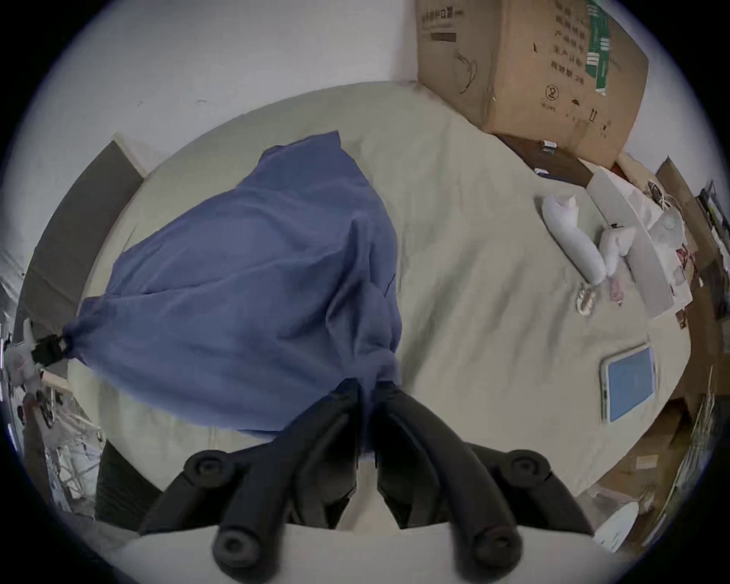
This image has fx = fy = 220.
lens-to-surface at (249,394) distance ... 0.15 m
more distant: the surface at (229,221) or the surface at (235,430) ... the surface at (229,221)
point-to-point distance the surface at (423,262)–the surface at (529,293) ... 0.11 m
